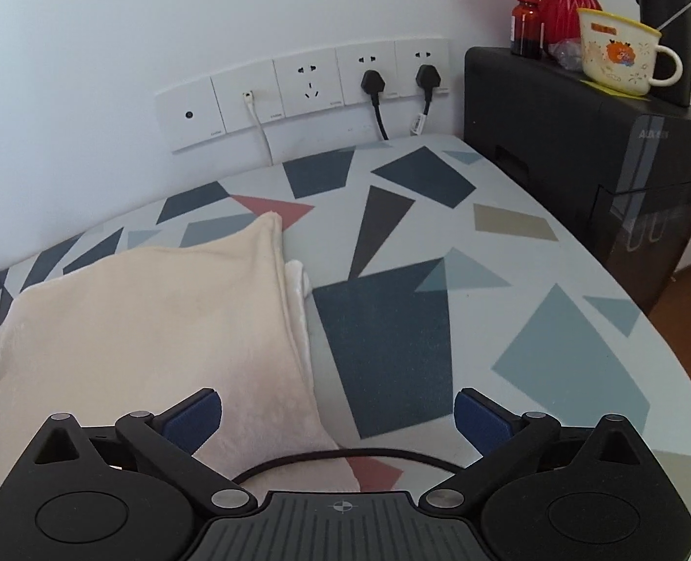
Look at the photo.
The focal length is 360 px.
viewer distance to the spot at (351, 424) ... 0.200 m
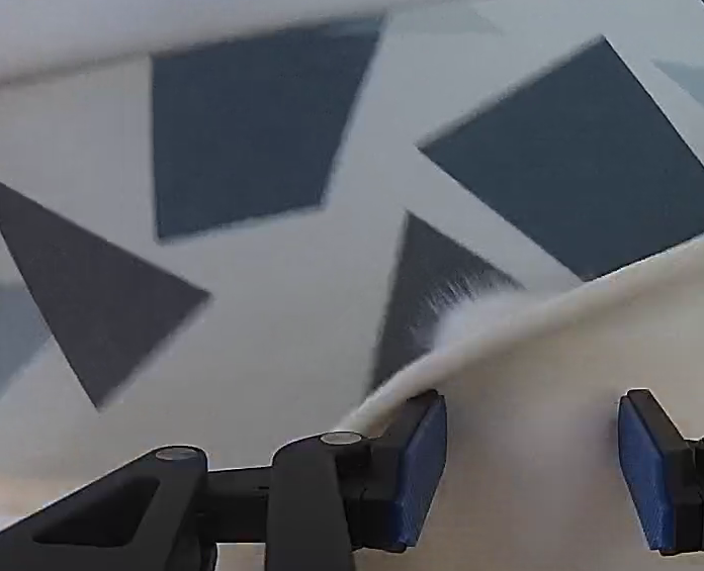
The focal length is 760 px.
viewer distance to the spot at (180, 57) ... 0.329 m
